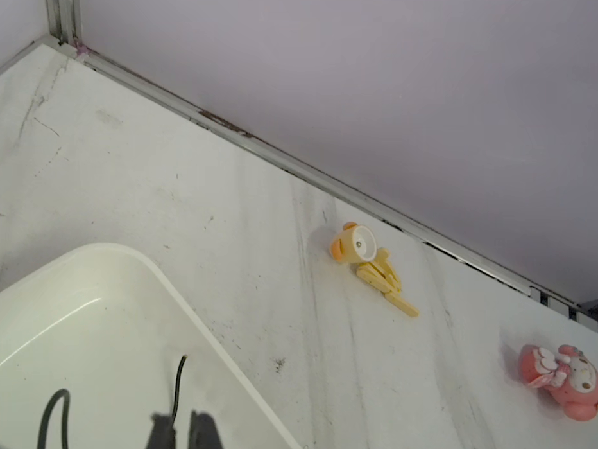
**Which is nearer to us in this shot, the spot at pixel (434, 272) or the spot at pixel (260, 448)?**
the spot at pixel (260, 448)

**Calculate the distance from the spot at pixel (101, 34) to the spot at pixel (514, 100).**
18.8 inches

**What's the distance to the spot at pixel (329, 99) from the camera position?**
19.9 inches

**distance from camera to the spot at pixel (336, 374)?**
15.4 inches

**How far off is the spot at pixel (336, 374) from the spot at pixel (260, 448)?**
4.1 inches

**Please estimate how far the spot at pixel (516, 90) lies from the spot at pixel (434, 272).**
6.9 inches

